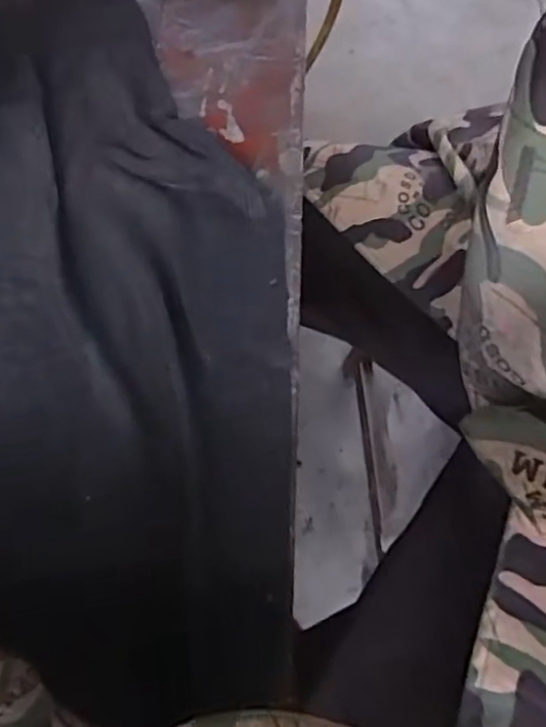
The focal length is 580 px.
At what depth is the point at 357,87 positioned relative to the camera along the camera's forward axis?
1264 millimetres

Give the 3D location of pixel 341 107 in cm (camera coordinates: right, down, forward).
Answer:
(14.4, -57.5, 126.2)

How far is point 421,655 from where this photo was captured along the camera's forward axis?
14.76 inches

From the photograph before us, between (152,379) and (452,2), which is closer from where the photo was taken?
(152,379)

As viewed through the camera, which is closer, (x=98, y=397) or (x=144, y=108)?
(x=98, y=397)

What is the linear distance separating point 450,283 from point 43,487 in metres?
0.31

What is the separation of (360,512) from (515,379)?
699 mm

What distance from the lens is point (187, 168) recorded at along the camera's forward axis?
0.33 meters

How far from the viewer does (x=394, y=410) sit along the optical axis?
0.74m

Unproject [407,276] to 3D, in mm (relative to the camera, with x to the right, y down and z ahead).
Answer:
(92, -68, 440)

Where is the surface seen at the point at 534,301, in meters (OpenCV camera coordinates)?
(0.111, -0.031, 0.280)

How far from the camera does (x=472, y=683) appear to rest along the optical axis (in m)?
0.35

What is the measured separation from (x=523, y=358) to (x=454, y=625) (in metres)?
0.18

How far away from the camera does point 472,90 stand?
1259 millimetres

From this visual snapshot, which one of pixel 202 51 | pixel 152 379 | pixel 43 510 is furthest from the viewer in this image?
pixel 202 51

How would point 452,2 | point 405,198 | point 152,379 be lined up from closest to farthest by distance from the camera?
point 152,379
point 405,198
point 452,2

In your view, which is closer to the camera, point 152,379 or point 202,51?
point 152,379

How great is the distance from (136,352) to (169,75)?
19.8 centimetres

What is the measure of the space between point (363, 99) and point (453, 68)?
195 millimetres

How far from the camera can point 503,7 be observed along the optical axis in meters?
1.38

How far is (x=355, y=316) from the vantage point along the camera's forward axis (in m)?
0.48

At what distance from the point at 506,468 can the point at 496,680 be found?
4.33 inches

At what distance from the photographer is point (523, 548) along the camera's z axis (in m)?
0.38
